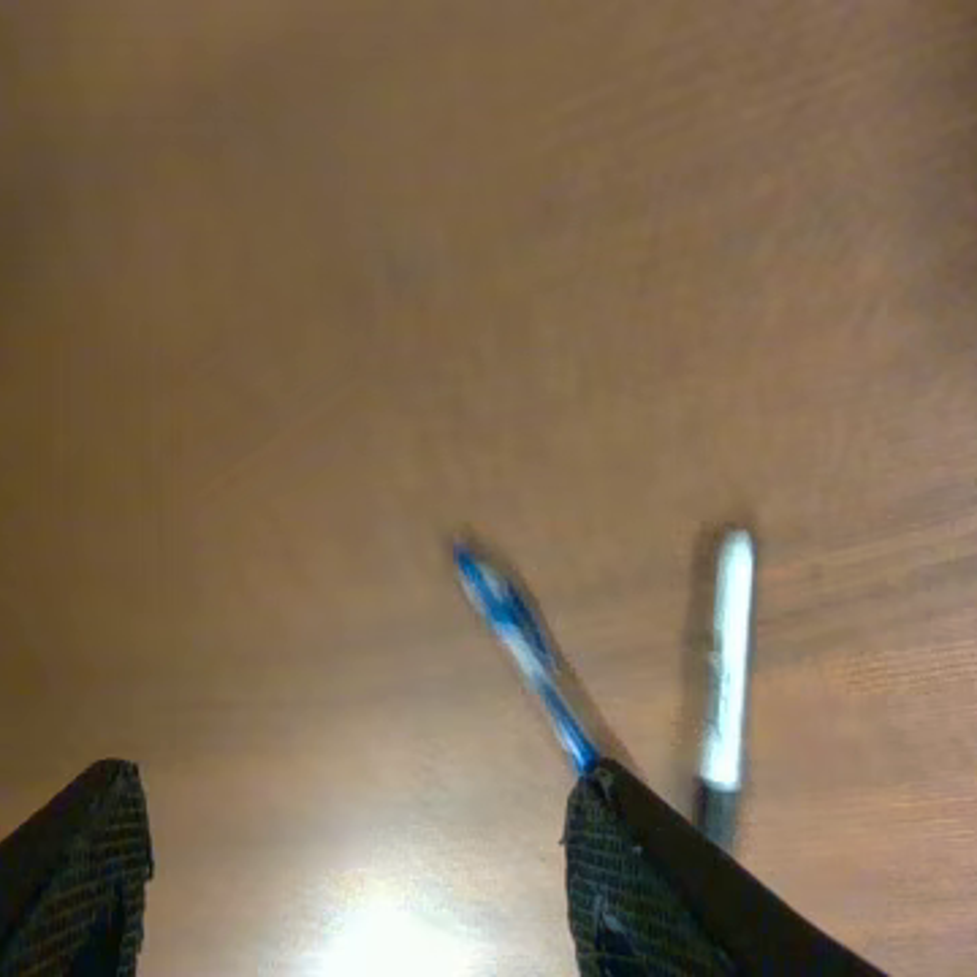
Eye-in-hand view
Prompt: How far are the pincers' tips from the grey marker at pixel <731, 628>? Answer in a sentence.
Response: The grey marker at pixel <731, 628> is located 249 mm from the end effector's fingertips.

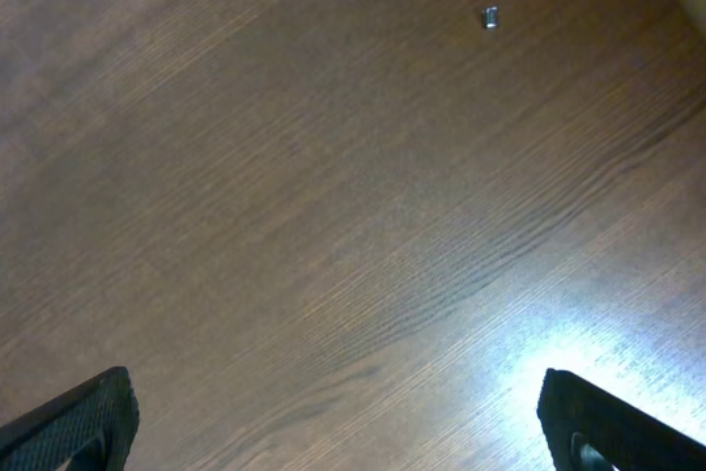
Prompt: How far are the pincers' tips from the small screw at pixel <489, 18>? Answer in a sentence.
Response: The small screw at pixel <489, 18> is located 343 mm from the end effector's fingertips.

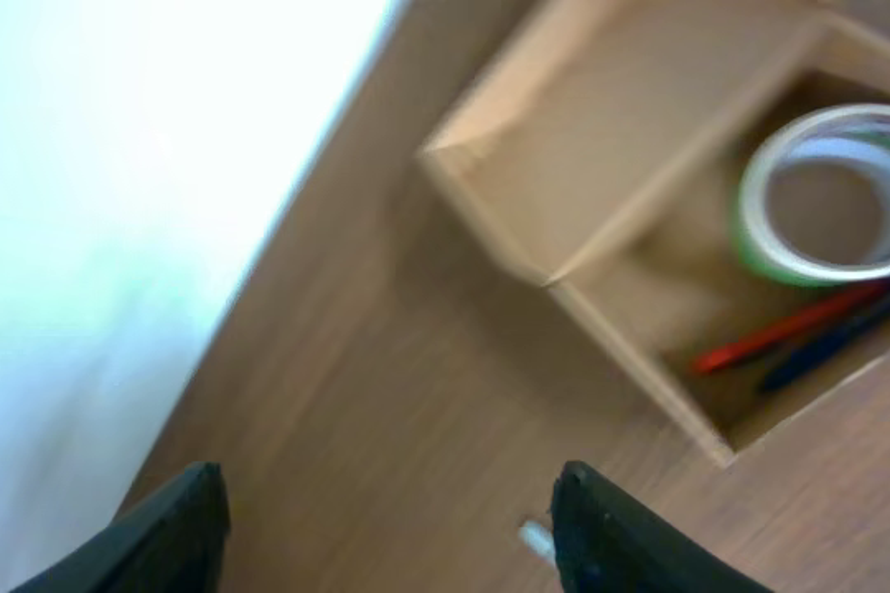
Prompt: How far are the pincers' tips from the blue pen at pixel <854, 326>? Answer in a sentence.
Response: The blue pen at pixel <854, 326> is located 361 mm from the end effector's fingertips.

